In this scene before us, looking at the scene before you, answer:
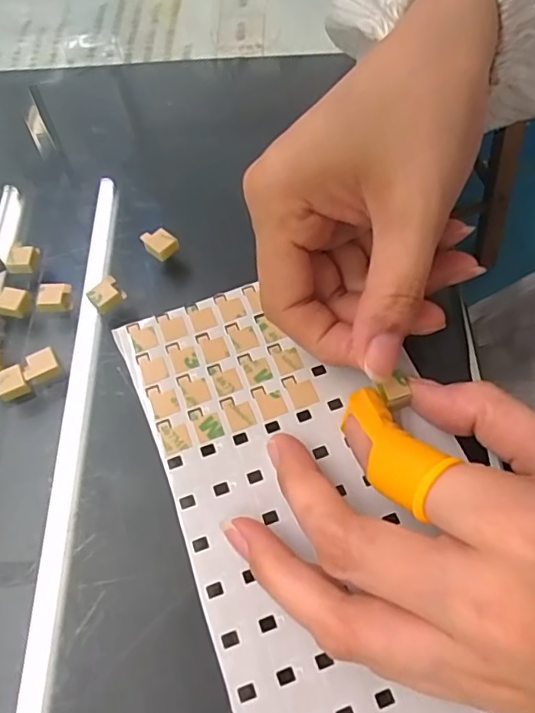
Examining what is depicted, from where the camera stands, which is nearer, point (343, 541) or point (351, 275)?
point (343, 541)

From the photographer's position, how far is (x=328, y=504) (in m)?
0.15

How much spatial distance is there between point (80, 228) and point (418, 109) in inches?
44.96

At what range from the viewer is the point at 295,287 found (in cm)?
17.9

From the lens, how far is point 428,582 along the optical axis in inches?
5.12

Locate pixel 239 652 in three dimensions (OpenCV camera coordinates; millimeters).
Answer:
(-9, 87, 156)

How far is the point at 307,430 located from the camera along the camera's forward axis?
0.625 ft

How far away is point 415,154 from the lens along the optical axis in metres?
0.16

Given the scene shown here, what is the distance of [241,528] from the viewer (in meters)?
0.16

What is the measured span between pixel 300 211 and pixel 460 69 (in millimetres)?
63

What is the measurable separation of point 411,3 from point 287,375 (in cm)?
14.1

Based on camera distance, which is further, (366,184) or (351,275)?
(351,275)

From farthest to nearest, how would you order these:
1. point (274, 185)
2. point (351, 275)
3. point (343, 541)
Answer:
point (351, 275), point (274, 185), point (343, 541)

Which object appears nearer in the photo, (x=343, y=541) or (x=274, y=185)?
(x=343, y=541)

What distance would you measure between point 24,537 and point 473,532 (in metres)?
0.93

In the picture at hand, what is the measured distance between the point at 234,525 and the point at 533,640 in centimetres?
8.2

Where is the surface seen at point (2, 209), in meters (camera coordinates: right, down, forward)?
(-0.532, -0.288, 1.081)

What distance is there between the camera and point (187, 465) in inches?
7.27

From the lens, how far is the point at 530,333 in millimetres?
378

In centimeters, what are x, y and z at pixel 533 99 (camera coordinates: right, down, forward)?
(10.8, -10.4, 23.1)

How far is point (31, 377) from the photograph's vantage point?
0.646 ft

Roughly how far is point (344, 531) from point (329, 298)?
85 millimetres

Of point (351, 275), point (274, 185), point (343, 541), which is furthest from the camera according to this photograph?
point (351, 275)
